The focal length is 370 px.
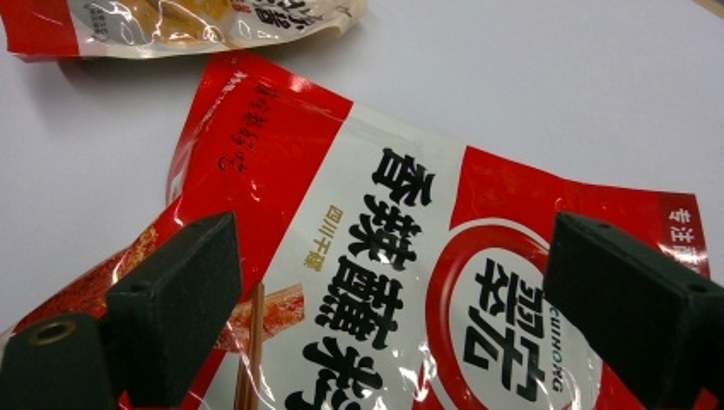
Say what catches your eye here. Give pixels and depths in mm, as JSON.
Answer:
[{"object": "small spouted pouch", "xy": [188, 21], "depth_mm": 160}]

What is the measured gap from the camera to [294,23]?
0.186 metres

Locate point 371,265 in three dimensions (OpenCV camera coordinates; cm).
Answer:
(0.4, 2.2, 13.3)

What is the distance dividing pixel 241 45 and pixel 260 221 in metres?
0.088

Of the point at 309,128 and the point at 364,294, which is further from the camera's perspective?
the point at 309,128

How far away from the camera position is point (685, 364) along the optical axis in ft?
0.197

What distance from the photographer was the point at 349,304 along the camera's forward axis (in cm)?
12.3

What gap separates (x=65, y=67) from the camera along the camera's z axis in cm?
16.6

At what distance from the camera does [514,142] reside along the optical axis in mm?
188

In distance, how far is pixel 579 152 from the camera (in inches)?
7.60

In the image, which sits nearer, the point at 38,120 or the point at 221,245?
the point at 221,245

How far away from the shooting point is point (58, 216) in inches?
5.19

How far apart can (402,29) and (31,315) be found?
0.215m

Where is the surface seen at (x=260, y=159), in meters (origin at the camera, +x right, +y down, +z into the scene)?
(-0.036, -0.016, 0.132)

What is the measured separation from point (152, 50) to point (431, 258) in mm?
140

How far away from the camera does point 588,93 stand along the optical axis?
221mm

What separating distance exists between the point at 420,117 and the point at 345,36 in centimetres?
6.8

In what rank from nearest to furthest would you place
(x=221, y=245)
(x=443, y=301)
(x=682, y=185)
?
(x=221, y=245) < (x=443, y=301) < (x=682, y=185)
